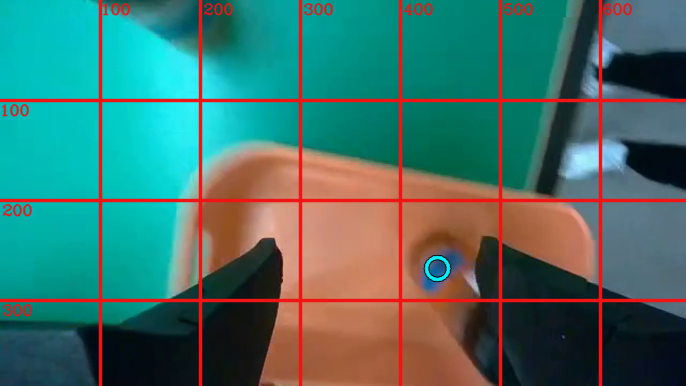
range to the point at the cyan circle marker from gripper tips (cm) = 13.7
